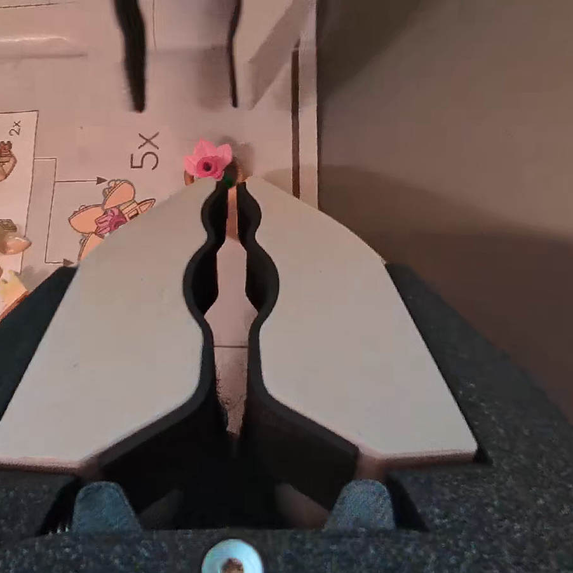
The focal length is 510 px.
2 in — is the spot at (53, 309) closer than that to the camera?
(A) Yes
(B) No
B
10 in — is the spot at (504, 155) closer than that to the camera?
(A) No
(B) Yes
B
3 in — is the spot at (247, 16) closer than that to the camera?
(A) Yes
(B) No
B
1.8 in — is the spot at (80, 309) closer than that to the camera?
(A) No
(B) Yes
A
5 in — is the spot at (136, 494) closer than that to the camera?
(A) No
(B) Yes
B
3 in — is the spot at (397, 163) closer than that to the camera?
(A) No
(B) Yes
A
